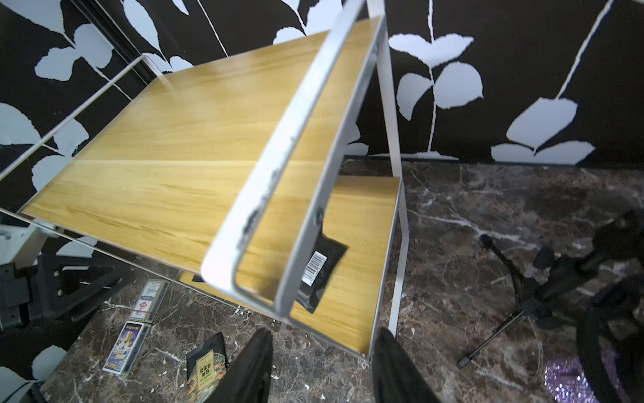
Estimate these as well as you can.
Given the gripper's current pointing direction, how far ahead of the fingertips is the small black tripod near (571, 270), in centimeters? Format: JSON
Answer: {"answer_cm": 9.0}
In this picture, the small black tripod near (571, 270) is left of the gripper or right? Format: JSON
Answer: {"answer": "right"}
